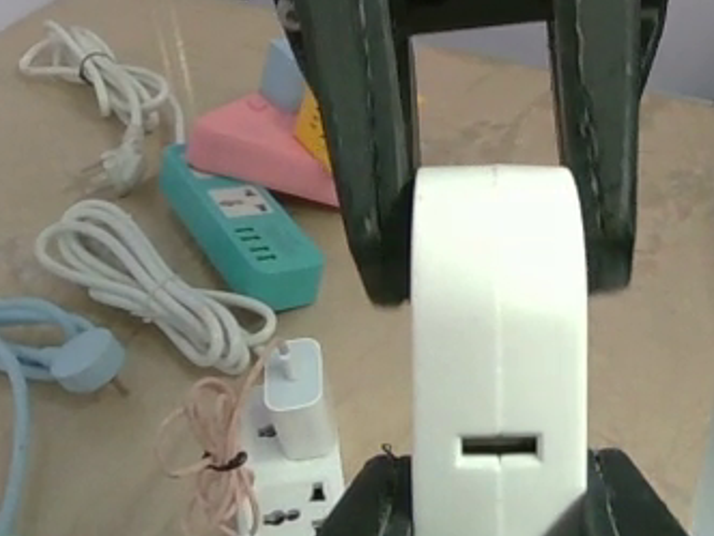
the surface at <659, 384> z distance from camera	48.6cm.
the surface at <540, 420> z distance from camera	7.6cm.
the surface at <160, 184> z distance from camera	62.2cm.
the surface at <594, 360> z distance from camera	50.2cm.
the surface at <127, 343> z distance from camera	54.0cm.
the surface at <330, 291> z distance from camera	56.0cm.
